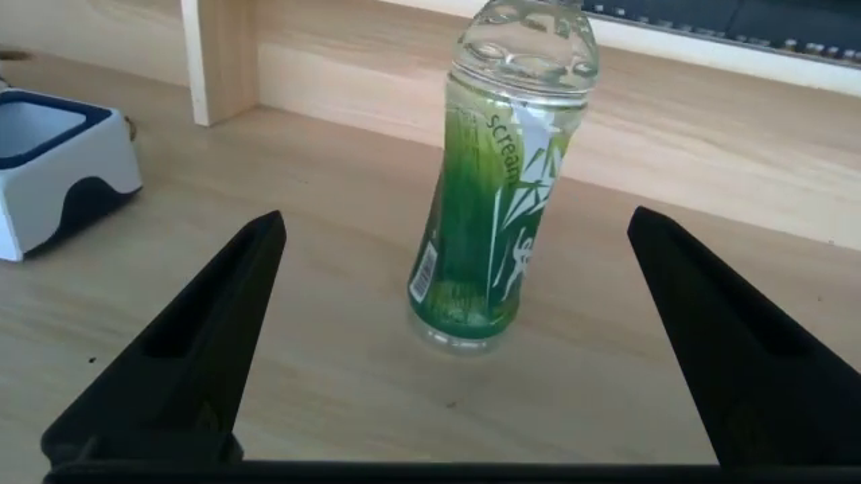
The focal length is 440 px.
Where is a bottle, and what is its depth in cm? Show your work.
Pixel: (501, 217)
Edge pixels: (443, 152), (554, 183)
Size in pixels = sqrt((554 - 443)**2 + (183 - 152)**2) = 115 px
Real size ~ 5.7 cm
Distance = focal length * real size / size in pixels = 440 * 5.7 / 115 = 21.8 cm
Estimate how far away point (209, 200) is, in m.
0.372
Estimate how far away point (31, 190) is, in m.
0.260
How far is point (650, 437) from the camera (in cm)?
23.9
